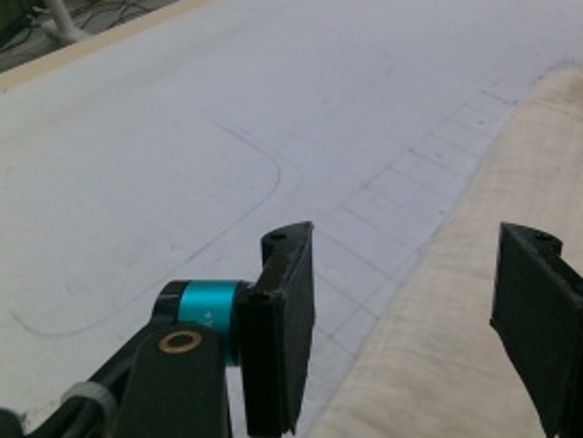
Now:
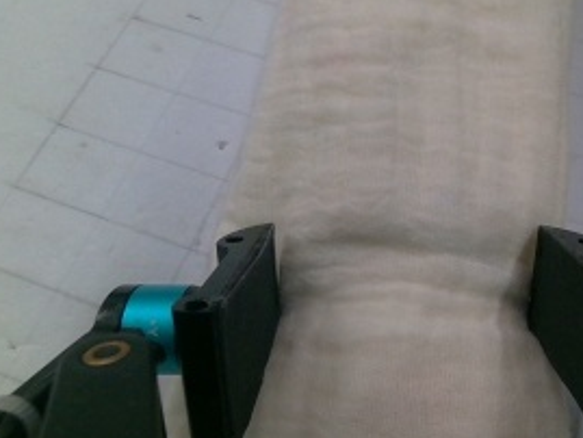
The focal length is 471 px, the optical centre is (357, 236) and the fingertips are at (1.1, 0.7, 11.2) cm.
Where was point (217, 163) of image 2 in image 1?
[436, 219]
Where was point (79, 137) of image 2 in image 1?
[373, 193]
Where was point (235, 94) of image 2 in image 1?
[452, 192]
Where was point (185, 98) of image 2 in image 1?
[426, 189]
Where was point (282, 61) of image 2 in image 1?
[485, 172]
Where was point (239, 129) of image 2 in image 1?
[449, 207]
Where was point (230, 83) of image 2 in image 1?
[451, 187]
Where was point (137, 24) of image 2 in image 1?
[410, 153]
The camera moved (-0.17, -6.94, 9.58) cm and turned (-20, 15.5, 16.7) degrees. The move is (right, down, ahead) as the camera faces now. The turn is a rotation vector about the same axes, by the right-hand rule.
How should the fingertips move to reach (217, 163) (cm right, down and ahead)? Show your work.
Match in image 1: (436, 219)
Lens distortion: small
Corrected for the turn = (436, 219) rotated by (20, -15.5, -16.7) degrees = (275, 42)
Disparity in y = 42 - 163 = -121 px
Pixels from centre = 42 - 236 = -194 px
Depth = (focal length · move down - pixels from centre · move ahead) / disparity = (471 · (-6.94) - (-194) · 9.58) / (-121) = (-3268.74 - (-1858.52)) / (-121) = -1410.22 / (-121) = 11.7 cm
Right of the camera = (x - centre x) · depth / focal length = (217 - 357) · 11.7 / 471 = -3.5 cm
Down from the camera = (y - centre y) · depth / focal length = (163 - 236) · 11.7 / 471 = -1.8 cm
From the fingertips = (right, down, depth) - fingertips = (-3.5, -1.8, 11.7) - (1.1, 0.7, 11.2) = (-4.6, -2.5, 0.5) cm
Between the fingers? no
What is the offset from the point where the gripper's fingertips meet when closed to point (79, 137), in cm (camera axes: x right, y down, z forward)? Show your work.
Match in image 1: (373, 193)
Lens distortion: small
Corrected for the turn = (373, 193) rotated by (20, -15.5, -16.7) degrees = (197, 28)
Disparity in x = 197 - 79 = 118 px
Pixels from centre = 197 - 357 = -160 px
Depth = (focal length · move right - pixels from centre · move ahead) / disparity = (471 · (-0.17) - (-160) · 9.58) / 118 = (-80.07 - (-1532.8)) / 118 = 1452.73 / 118 = 12.3 cm
Right of the camera = (x - centre x) · depth / focal length = (79 - 357) · 12.3 / 471 = -7.3 cm
Down from the camera = (y - centre y) · depth / focal length = (137 - 236) · 12.3 / 471 = -2.6 cm
From the fingertips = (right, down, depth) - fingertips = (-7.3, -2.6, 12.3) - (1.1, 0.7, 11.2) = (-8.4, -3.3, 1.1) cm
Between the fingers? no
